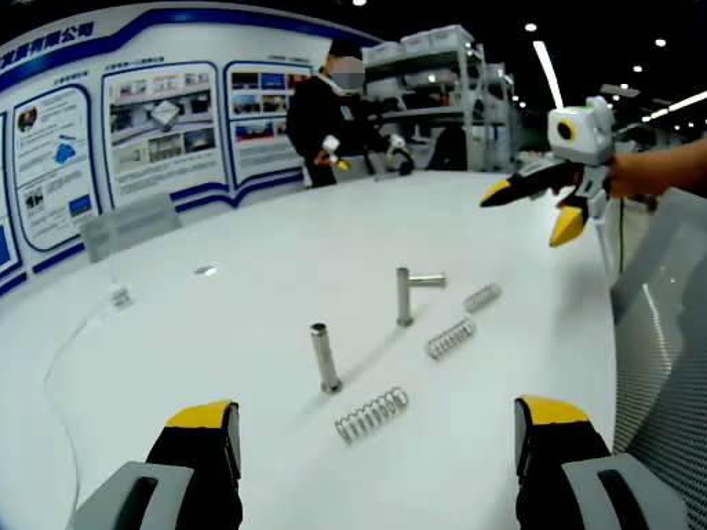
**Question:** Can you measure the point at column 221, row 99 to the point at column 580, row 179, in metres? Format: JSON
**Answer:** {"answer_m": 2.43}

**Question:** Looking at this photo, what's the depth of the point at column 580, row 179, in metres? Format: JSON
**Answer:** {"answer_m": 0.26}

**Question:** Checking: how far is the point at column 396, row 229 from my camera right now, in metres? Format: JSON
**Answer:** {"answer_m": 0.60}

